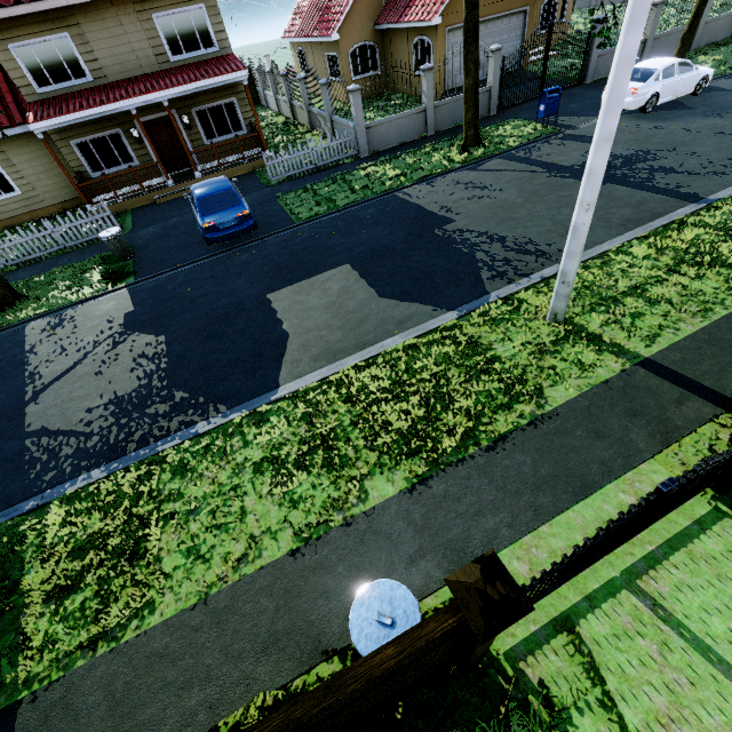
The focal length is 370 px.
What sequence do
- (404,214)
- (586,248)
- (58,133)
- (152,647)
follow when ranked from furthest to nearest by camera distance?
1. (58,133)
2. (404,214)
3. (586,248)
4. (152,647)

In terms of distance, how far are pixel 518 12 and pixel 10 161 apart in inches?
990

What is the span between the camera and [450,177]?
515 inches

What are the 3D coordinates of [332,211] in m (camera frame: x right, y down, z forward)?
(-1.16, -5.31, 12.55)

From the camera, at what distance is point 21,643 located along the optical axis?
454 cm

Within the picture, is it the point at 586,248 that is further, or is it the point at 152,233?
the point at 152,233

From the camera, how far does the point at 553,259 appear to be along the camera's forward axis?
8.67m

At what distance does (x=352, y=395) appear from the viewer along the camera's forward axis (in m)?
6.54

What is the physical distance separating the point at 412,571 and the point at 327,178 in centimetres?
1436

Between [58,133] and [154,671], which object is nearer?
[154,671]

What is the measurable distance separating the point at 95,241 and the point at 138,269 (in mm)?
3819

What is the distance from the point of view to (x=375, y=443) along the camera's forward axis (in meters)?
5.77

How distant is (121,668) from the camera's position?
4.20m

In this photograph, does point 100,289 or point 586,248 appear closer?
point 586,248

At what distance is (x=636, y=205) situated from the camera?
9742 millimetres

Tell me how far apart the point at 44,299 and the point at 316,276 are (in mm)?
8530

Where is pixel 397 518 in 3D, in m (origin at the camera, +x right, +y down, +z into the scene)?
(0.42, 2.04, 4.88)

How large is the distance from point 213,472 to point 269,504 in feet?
4.12

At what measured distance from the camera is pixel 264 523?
5156 mm

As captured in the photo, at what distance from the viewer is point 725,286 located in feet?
22.6

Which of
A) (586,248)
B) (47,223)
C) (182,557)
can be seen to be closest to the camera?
(182,557)

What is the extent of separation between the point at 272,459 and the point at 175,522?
63.4 inches

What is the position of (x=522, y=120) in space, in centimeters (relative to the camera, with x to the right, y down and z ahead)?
(682, -1071, 1598)
